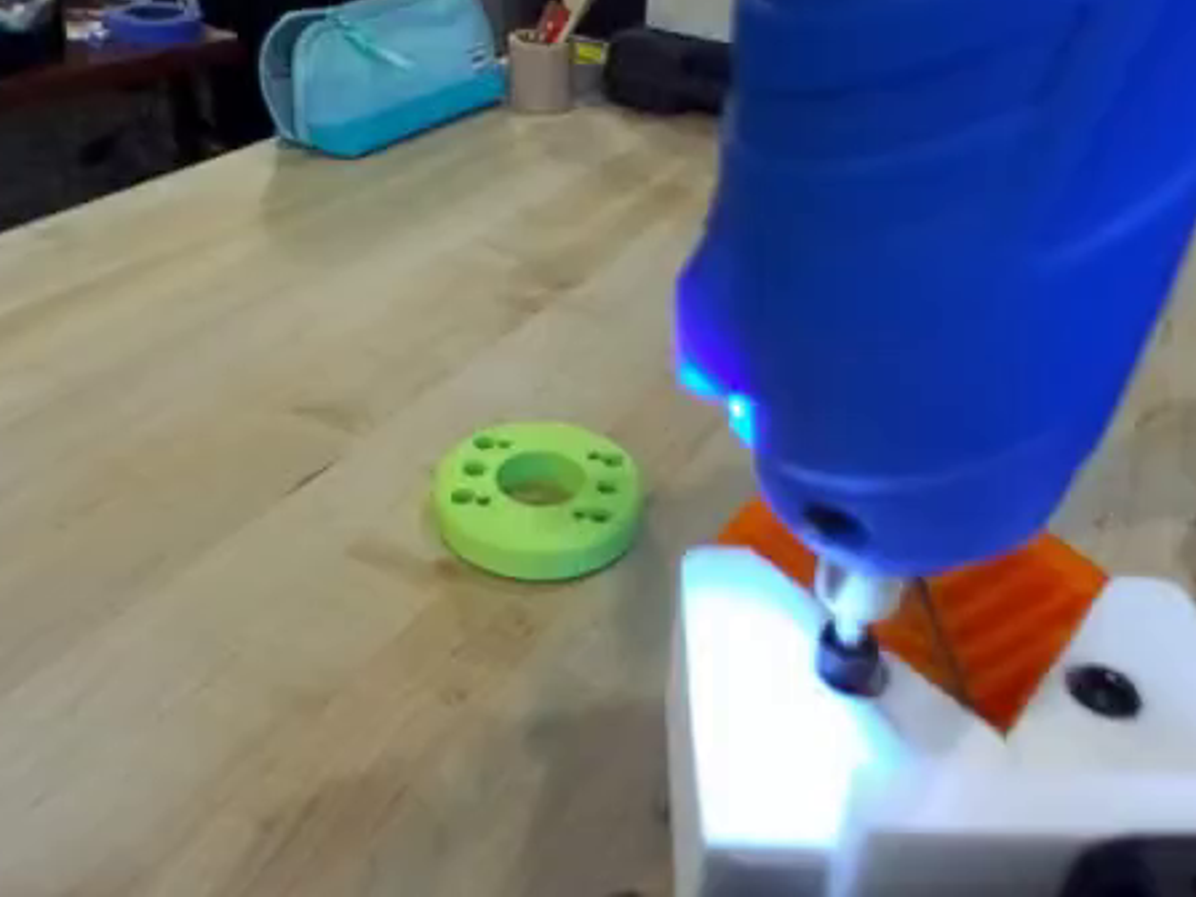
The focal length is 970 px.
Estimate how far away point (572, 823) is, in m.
0.315
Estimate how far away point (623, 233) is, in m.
0.692
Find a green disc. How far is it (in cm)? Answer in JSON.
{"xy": [540, 484], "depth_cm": 44.3}
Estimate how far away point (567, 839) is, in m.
0.310
